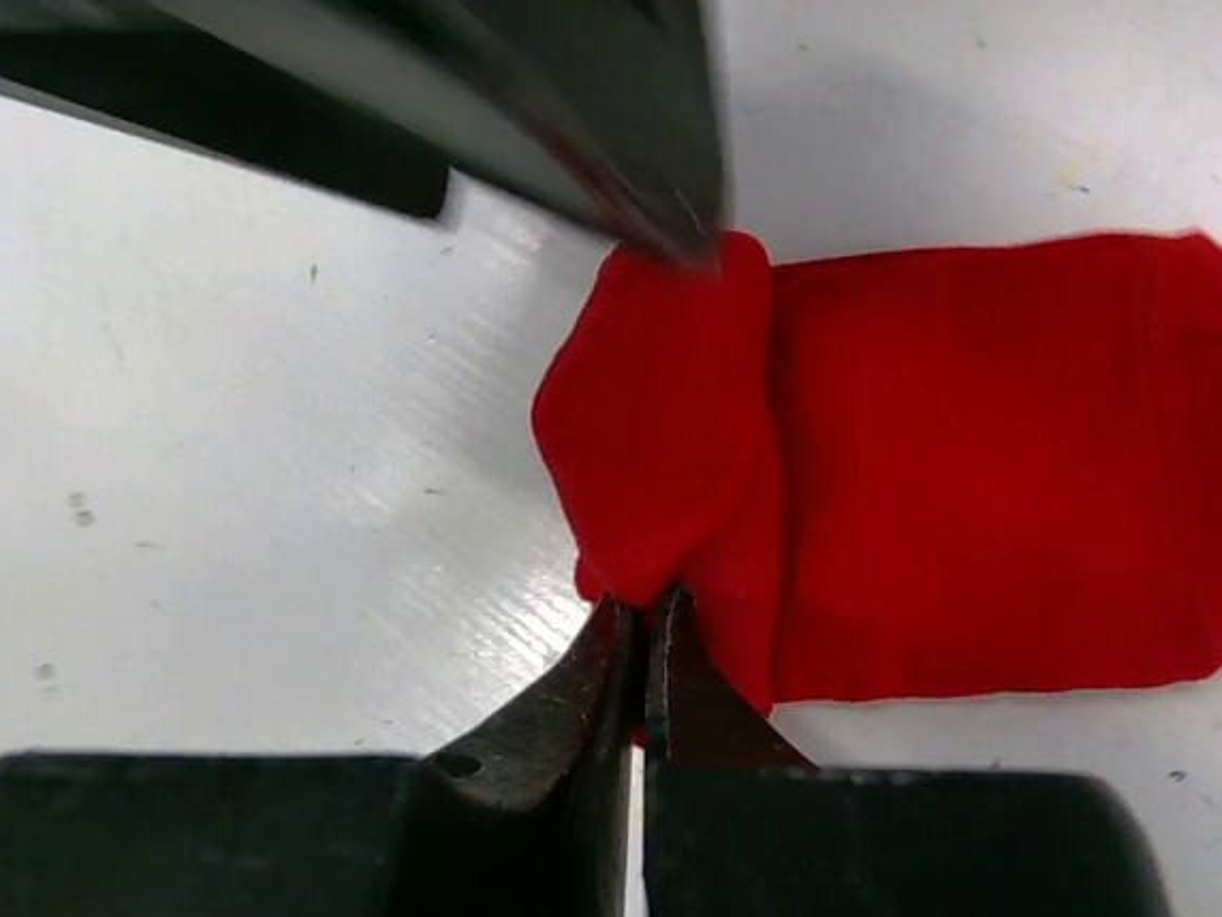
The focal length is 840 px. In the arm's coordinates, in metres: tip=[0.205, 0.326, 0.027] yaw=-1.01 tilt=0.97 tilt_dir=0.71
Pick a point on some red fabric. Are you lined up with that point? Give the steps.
Red fabric: at (934, 471)
Spot straight below the gripper: (678, 608)
Offset right in the image ≈ 0.051 m
Offset up in the image ≈ 0.026 m
Image right, in the arm's axes = (cos(yaw), sin(yaw)) = (cos(-1.01), sin(-1.01)) = (0.532, -0.847)
Image up, in the arm's axes = (-sin(yaw), cos(yaw)) = (0.847, 0.532)
Move = offset right × image right + offset up × image up = 0.051 × (0.532, -0.847) + 0.026 × (0.847, 0.532) = (0.049, -0.029) m
Target = tip + move = (0.205, 0.326) + (0.049, -0.029) = (0.254, 0.297) m
Length of the move = √(0.049² + (-0.029)²) = 0.057 m
Lined up (within 0.02 m)? 0.057 ≥ 0.02, so no
